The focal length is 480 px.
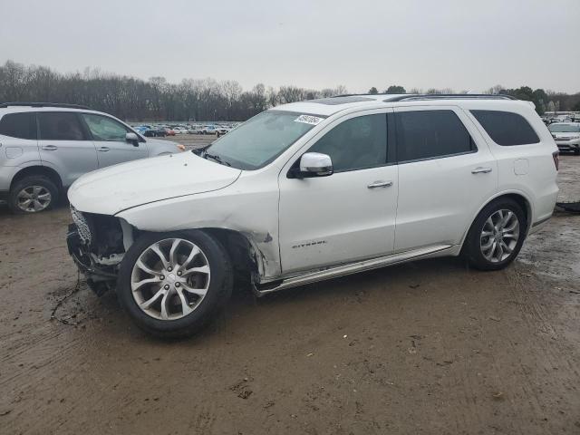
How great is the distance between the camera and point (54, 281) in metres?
4.64

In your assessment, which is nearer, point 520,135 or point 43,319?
point 43,319

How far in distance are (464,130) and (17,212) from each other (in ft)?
22.7

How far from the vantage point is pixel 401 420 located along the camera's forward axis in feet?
8.67

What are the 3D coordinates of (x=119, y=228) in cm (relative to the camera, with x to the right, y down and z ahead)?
(-131, 9, 367)

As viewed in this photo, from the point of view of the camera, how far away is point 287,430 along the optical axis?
8.39 feet

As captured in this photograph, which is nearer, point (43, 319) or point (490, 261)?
point (43, 319)

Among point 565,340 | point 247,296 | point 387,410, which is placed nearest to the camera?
point 387,410

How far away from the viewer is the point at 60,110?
824cm

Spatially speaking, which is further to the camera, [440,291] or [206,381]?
[440,291]

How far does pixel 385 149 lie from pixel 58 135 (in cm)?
619

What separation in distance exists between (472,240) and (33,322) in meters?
3.97

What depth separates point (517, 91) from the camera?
72.2 m

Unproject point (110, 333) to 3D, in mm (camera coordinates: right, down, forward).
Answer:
(-1345, 864, 3592)

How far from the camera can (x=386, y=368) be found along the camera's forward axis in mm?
3143

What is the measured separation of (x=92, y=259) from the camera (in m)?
3.70

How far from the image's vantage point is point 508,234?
193 inches

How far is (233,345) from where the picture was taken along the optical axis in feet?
11.3

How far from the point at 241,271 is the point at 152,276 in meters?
0.80

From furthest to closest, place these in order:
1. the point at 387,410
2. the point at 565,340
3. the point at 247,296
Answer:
1. the point at 247,296
2. the point at 565,340
3. the point at 387,410

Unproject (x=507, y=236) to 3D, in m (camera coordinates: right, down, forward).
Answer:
(2.21, 0.19, 4.89)

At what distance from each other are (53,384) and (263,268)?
5.22 ft

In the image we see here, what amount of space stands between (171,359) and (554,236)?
18.0 feet
